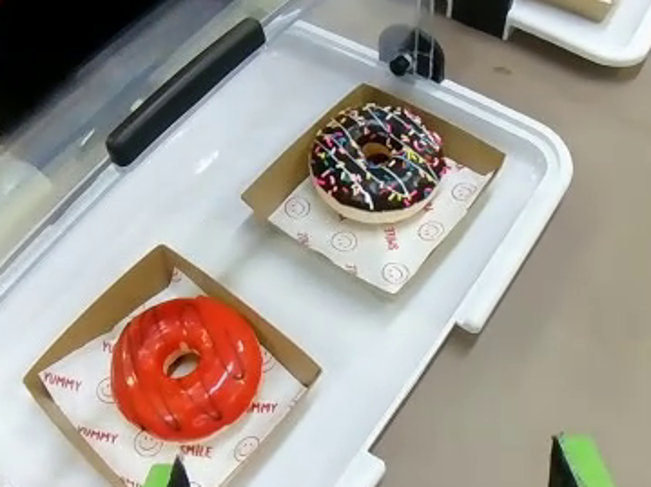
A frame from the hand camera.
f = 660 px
Which side should I shove the red-glazed donut @ (193, 406) from, right or left, so it slides out of the frame across the closer side edge?
A) right B) left
A
Would a hand coming straight in from the right edge of the frame pass the red-glazed donut @ (193, 406)'s horizontal position before reaching the sprinkled donut @ (378, 163)'s?
A) no B) yes
A
